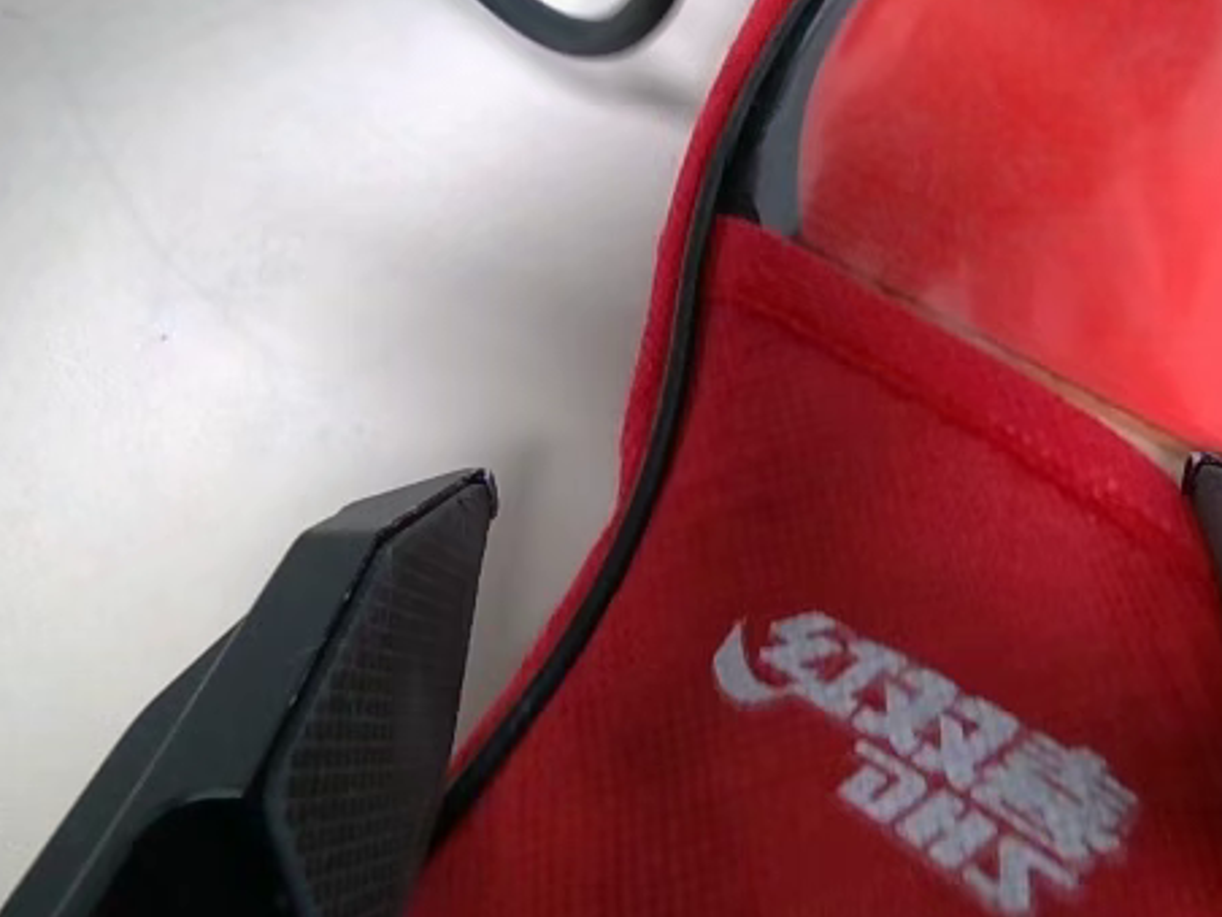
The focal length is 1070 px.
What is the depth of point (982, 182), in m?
0.115
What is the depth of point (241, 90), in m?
0.151
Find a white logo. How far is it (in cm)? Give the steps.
Position in the image: (1012, 812)
Edge pixels: (770, 631), (1088, 865)
Apparent size = sqrt((1088 - 770)**2 + (865 - 631)**2) = 395 px
Physical size ~ 3.1 cm
Depth = focal length * physical size / apparent size = 1070 * 3.1 / 395 = 8.4 cm
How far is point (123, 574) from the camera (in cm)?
11.8
